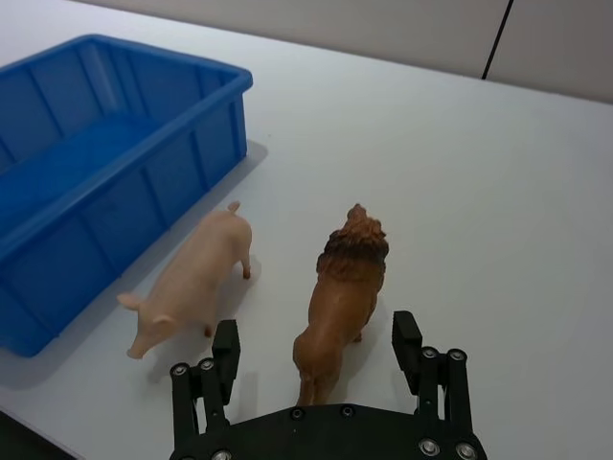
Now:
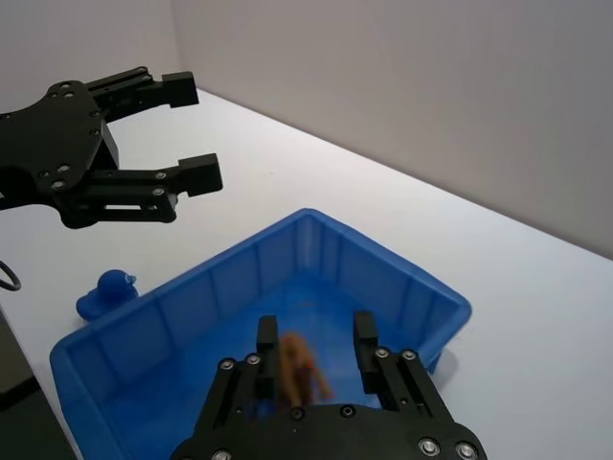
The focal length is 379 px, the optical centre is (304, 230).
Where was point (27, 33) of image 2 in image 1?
out of view
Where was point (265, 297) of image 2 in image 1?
[70, 140]
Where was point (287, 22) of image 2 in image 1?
out of view
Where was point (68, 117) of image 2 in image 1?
out of view
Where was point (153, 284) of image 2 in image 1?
out of view
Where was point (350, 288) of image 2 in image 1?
[159, 114]
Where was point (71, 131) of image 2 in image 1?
out of view
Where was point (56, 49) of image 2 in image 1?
out of view
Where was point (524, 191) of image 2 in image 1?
[325, 13]
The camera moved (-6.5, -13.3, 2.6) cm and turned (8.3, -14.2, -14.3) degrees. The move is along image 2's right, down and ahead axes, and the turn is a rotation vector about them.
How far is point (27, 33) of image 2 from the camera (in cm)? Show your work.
Same point in image 1: out of view, so can't triangulate
Depth ≈ 63.9 cm
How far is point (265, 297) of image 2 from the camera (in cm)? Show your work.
Same point in image 1: (70, 140)
Lens distortion: small
Without the rotation = (70, 140) rotated by (-8.3, 14.2, 14.3) degrees = (207, 165)
Shift in y = 165 − 297 = -132 px
Pixels from centre = 165 − 230 = -65 px
Depth = (focal length × move down − pixels from centre × move ahead) / shift = (379 × (-13.3) − (-65) × 2.6) / (-132) = (-5040.7 − (-169)) / (-132) = -4871.7 / (-132) = 36.9 cm
